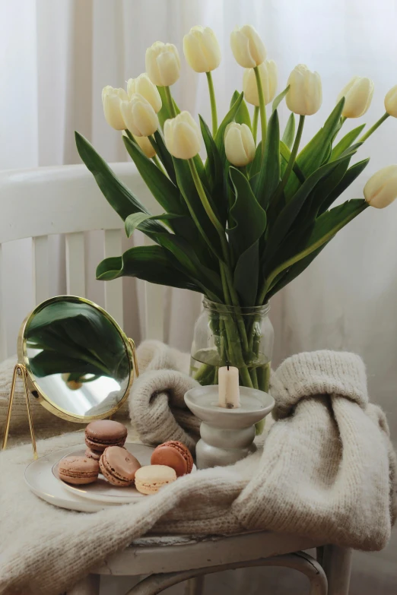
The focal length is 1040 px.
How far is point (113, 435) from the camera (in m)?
1.151
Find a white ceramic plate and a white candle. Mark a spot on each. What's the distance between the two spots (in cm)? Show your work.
White ceramic plate: at (106, 488), depth ≈ 111.0 cm
White candle: at (228, 387), depth ≈ 111.1 cm
Gap across the image ≈ 16.8 cm
Depth gap = 111.1 - 111.0 = 0.1 cm
Total distance = √(gap across the image² + depth gap²) = √(16.8² + 0.1²) = 16.8 cm
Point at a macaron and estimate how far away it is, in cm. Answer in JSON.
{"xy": [173, 457], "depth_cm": 112.2}
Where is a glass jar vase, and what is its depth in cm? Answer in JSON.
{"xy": [233, 344], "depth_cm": 119.9}
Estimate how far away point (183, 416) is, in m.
1.225
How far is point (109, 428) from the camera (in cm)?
115.4
